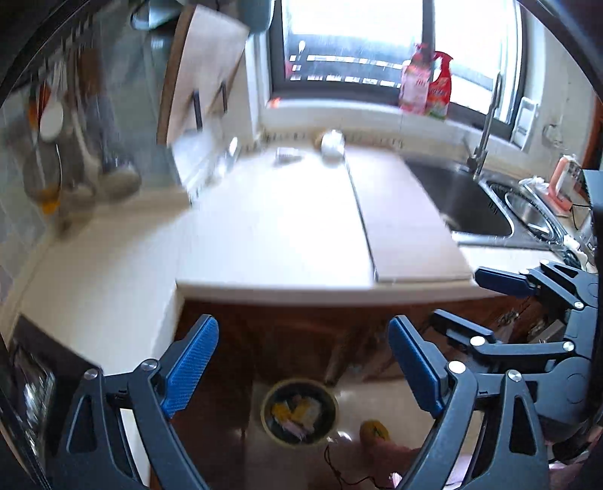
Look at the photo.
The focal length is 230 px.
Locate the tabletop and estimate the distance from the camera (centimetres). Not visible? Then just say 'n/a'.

(286,233), 35.5 centimeters

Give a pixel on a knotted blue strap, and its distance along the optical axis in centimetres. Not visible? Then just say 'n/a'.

n/a

